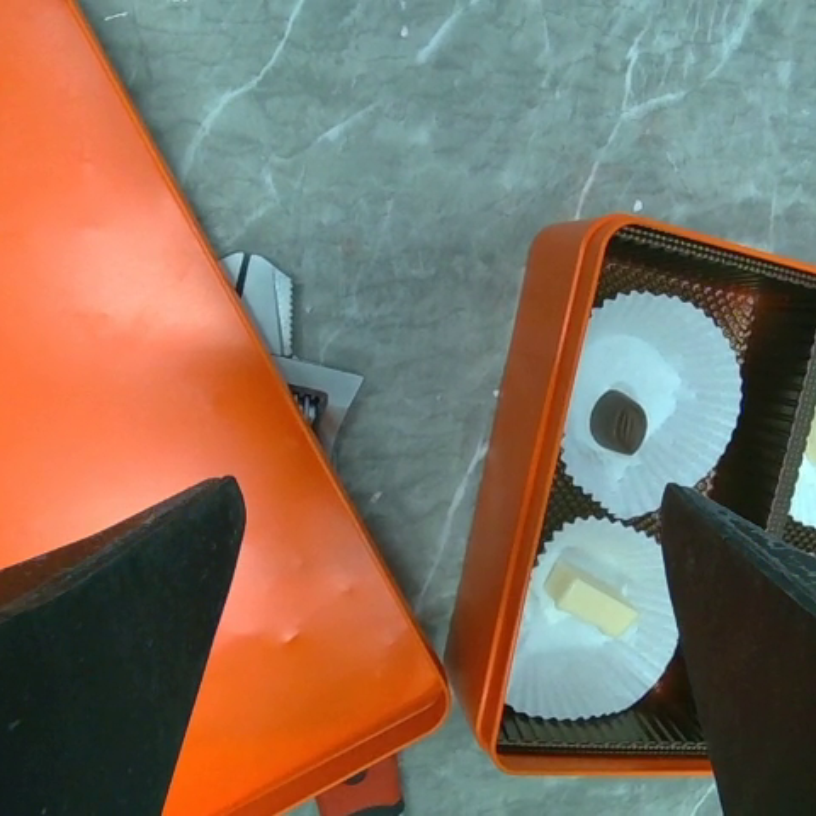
- is the gripper right of the white pleated paper cup located at 582,672
- No.
- Straight-line distance, gripper fingertips to the orange box located at 782,305? Roughly is fine.
- 20cm.
- How far should I advance the hand so its fingertips are level with the white pleated paper cup located at 582,672? Roughly is fine.
- 3cm.
